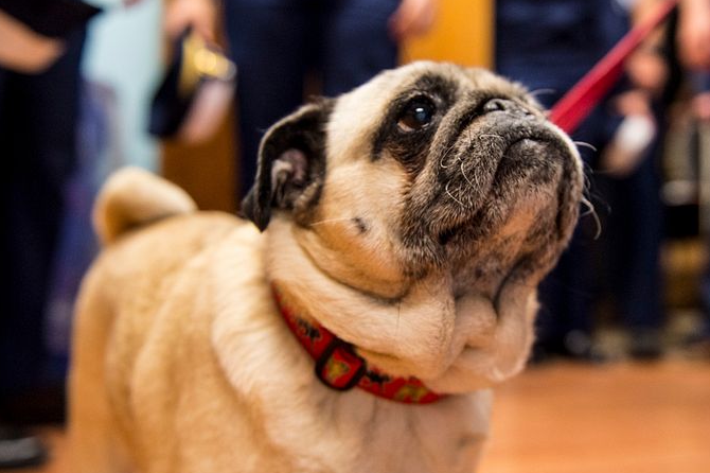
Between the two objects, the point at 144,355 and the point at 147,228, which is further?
the point at 147,228

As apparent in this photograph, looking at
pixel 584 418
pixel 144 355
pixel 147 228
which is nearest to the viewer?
pixel 144 355

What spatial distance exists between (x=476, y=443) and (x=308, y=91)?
1.30 metres

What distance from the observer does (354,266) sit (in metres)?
1.07

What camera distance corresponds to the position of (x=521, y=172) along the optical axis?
1.01m

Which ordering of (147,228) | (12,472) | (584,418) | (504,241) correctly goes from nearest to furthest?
1. (504,241)
2. (147,228)
3. (12,472)
4. (584,418)

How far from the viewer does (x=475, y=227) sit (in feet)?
3.38

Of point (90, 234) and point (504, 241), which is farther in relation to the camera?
point (90, 234)

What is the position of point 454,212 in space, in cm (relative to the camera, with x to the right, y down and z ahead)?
(12, -3, 101)

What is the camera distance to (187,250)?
4.64ft

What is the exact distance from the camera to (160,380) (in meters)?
1.24

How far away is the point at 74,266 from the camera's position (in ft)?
10.0

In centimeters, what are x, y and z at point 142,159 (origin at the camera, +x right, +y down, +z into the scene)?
(-79, -29, 326)

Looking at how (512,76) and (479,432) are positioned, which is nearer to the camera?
(479,432)

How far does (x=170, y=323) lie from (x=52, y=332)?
1828mm

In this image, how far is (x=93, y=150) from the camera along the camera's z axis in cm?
310

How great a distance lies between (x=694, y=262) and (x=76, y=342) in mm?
4698

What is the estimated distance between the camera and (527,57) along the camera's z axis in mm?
3588

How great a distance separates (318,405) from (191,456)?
0.17 meters

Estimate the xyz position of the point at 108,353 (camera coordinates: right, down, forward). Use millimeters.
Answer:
(-397, 189, 1433)

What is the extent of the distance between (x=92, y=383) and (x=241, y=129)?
896mm

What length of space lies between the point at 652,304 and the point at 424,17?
2314 millimetres

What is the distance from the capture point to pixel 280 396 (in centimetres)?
108
